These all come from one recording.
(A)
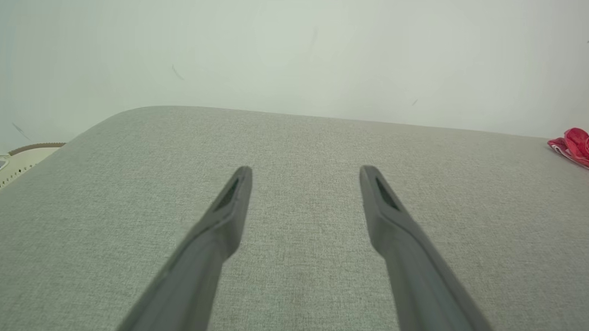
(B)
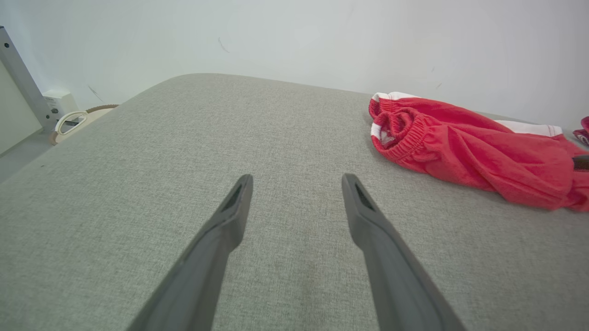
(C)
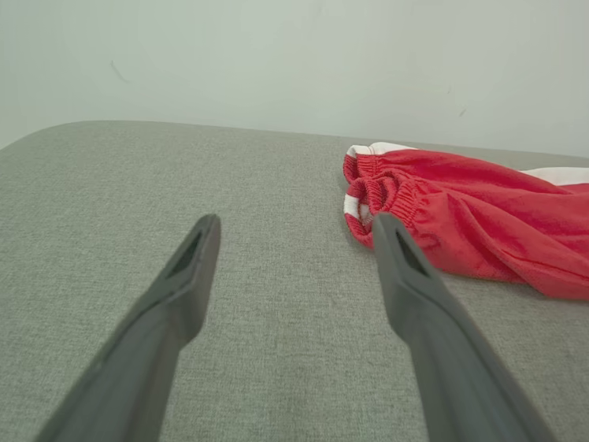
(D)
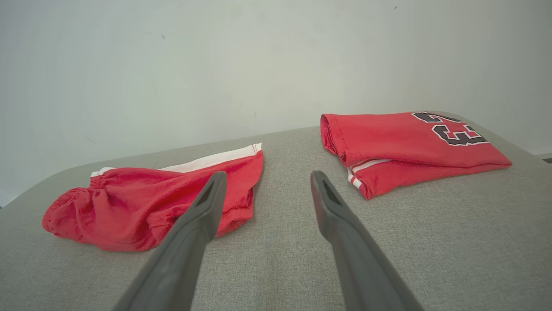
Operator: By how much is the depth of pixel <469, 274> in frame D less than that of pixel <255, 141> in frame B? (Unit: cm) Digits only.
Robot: 8.6
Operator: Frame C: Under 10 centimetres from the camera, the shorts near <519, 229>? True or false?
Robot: false
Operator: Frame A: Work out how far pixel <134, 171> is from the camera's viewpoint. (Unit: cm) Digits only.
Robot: 30.7
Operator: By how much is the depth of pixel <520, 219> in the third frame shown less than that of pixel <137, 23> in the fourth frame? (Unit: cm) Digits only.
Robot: 22.1
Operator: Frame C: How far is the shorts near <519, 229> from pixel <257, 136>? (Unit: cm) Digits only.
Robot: 28.3
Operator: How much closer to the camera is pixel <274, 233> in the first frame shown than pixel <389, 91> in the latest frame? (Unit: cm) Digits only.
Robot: 30.7
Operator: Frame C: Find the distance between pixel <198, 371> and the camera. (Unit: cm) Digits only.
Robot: 20.4
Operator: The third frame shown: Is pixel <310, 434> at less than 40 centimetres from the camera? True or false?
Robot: true
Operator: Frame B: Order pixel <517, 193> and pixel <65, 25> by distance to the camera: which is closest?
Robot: pixel <517, 193>
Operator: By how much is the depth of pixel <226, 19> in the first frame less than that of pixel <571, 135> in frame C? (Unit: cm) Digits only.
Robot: 9.8
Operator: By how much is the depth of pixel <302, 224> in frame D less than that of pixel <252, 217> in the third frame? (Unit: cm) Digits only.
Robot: 6.8
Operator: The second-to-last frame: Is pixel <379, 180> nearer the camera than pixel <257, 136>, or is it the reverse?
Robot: pixel <379, 180>
